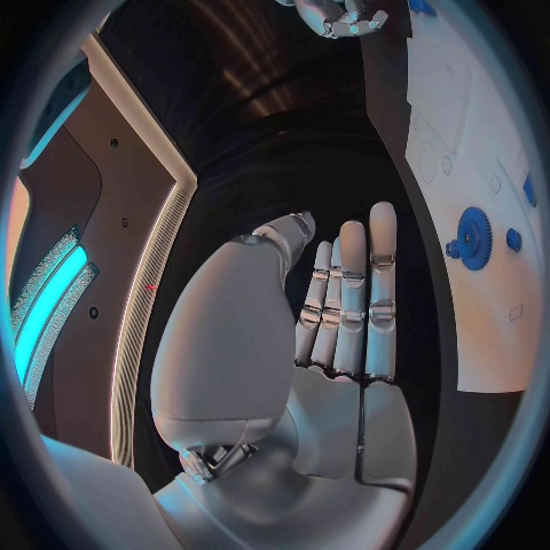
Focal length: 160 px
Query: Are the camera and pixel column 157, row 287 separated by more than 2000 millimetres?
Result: Nope.
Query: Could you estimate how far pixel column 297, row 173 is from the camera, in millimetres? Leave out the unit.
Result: 875
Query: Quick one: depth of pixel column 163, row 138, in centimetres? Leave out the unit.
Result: 134.4
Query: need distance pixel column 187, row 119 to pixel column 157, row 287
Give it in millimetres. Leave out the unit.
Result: 1475
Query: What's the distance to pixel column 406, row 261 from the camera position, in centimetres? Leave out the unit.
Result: 49.2
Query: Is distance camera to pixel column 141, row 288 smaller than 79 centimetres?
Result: Nope.
